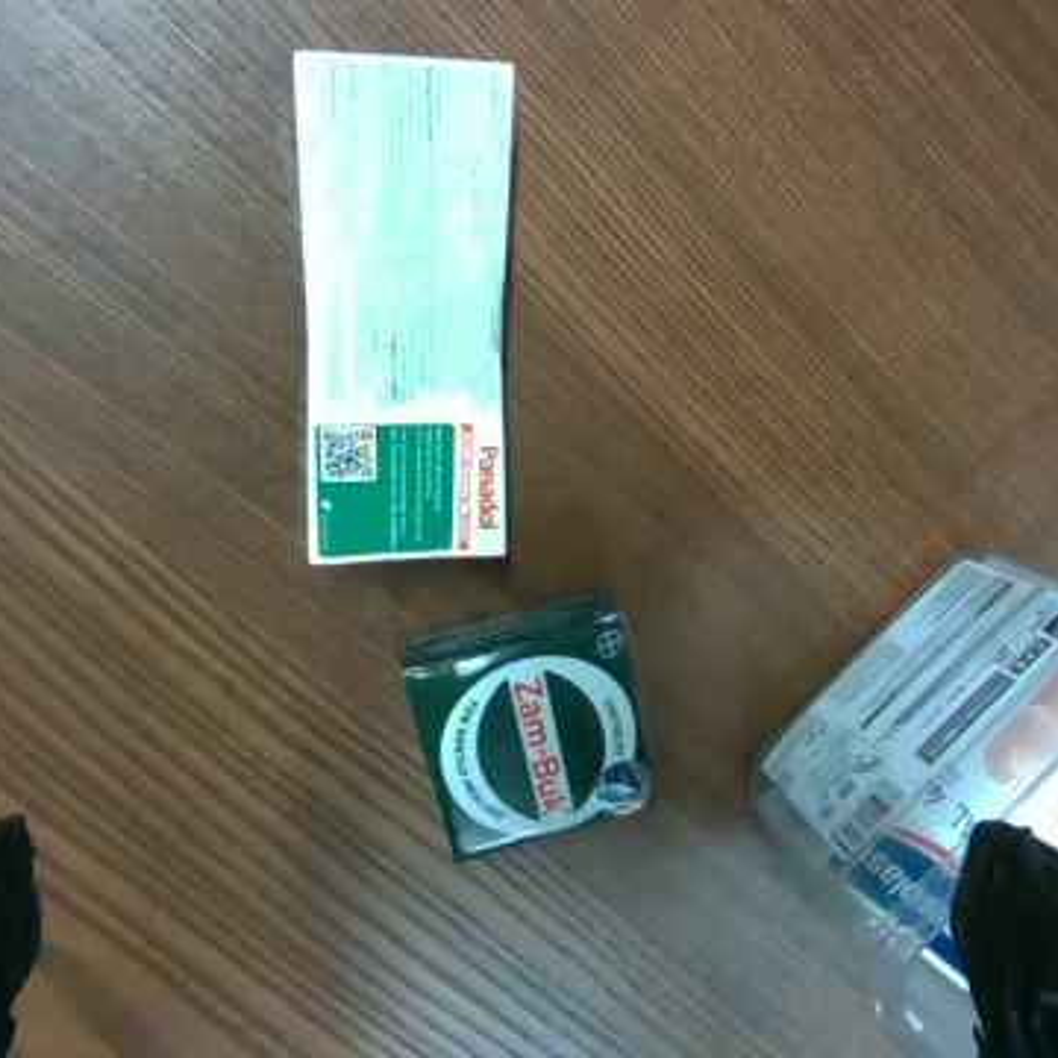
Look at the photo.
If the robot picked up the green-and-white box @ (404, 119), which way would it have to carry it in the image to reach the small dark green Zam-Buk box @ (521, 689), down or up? Down
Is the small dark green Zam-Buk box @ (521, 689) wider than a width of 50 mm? Yes
